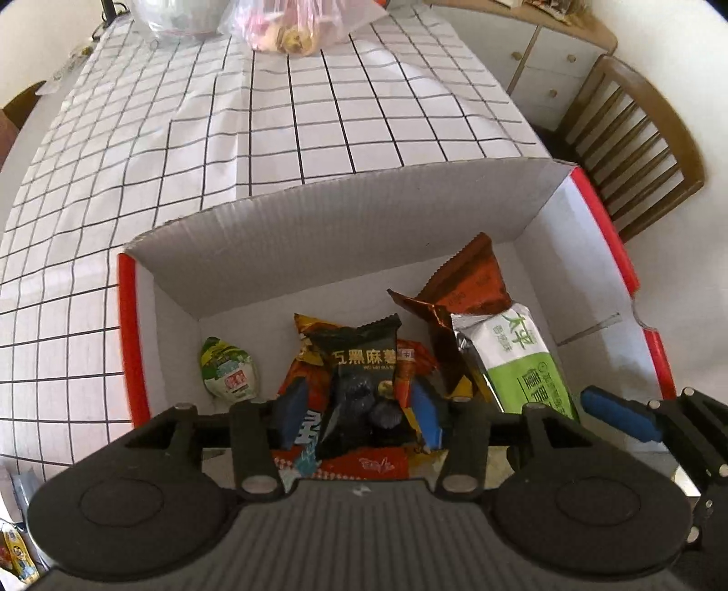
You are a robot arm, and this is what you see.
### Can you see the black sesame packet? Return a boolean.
true

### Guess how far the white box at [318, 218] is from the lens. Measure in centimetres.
around 17.4 cm

